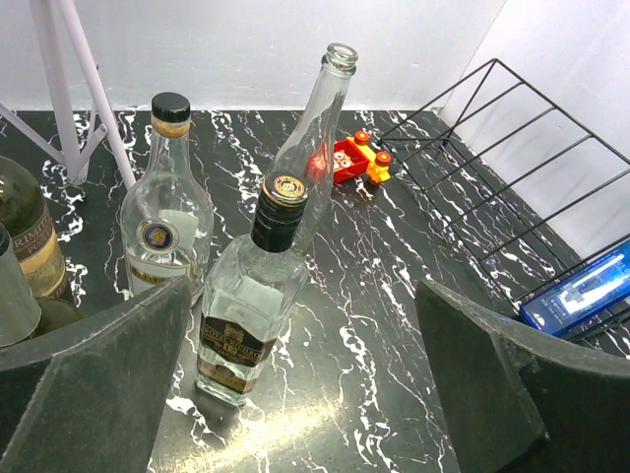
i need the depth for the spot at [452, 183]
Report lengths in cm. Leave out the unit.
81.4
distance from camera to the spot at [160, 75], in cm? Leave out the unit.
67.1
So how far away from us is the rack at [513, 168] in this picture, in cm? Leave out the unit.
88.7
Which sits further from the lens, the spot at [382, 402] or the spot at [564, 155]?
spot at [564, 155]
In three-dimensional space, how far apart are the spot at [447, 235] and the rack at [513, 168], in cm? Leave out the unit.
33.5
How distant is the spot at [382, 402] from the spot at [315, 285], in cm? Leave out the unit.
17.3
Which is closest to the camera between the spot at [315, 285] and the spot at [447, 235]?
spot at [315, 285]
